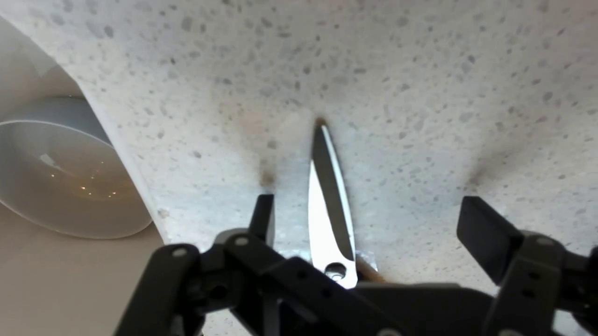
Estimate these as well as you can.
1. Please identify which of the scissors at <329, 205> and the bowl at <70, 172> is nearest the camera.
[a] the scissors
[b] the bowl
[a]
2. The spot at <25, 315> vs the spot at <188, 211>: how much deeper into the scene is the first?
[a] 39.4 cm
[b] 19.4 cm
[c] 4.7 cm
[d] 9.6 cm
[b]
3. depth of the spot at <87, 19>
[a] 21.9 cm
[b] 10.5 cm
[b]
4. What's the range from the camera to the spot at <151, 195>?
[a] 5.9 cm
[b] 9.7 cm
[c] 3.6 cm
[d] 15.9 cm
[d]
